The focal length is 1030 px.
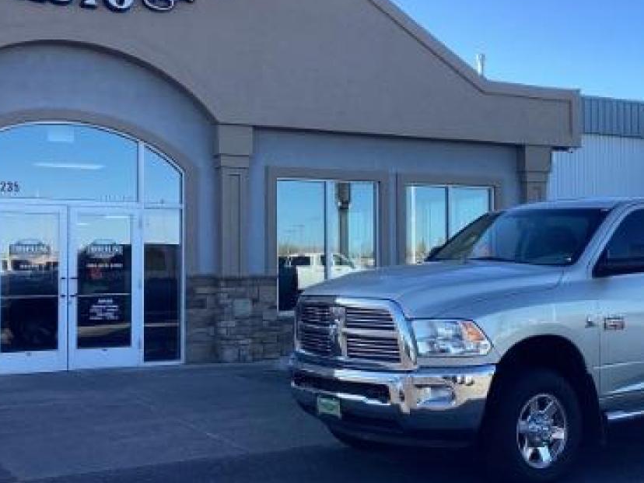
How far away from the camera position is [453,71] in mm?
16195

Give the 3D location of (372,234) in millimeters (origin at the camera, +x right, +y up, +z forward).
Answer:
(780, 108, 15972)

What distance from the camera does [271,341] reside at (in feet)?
49.3

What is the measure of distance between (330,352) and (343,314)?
328mm

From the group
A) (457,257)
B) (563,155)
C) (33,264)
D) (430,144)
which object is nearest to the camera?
(457,257)

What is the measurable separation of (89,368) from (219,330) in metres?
1.84

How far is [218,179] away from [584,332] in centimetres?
827

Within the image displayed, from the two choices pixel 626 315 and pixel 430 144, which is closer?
pixel 626 315

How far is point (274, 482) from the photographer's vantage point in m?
7.57

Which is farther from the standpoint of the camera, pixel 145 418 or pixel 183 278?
pixel 183 278

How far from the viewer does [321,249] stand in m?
15.6

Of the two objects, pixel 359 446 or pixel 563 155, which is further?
pixel 563 155

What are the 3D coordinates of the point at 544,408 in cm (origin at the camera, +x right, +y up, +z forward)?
(157, -118, 715)

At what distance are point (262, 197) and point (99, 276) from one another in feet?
8.47

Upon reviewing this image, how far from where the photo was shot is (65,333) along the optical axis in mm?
13759

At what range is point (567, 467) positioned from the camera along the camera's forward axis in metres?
7.19

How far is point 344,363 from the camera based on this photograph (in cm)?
738

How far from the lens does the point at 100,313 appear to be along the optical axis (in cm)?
1403

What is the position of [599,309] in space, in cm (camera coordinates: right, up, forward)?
(204, -51, 745)

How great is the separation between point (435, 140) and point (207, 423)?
25.3 ft

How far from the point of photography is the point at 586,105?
3089 cm

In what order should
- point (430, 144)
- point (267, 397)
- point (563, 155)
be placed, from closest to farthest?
point (267, 397), point (430, 144), point (563, 155)

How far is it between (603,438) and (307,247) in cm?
849
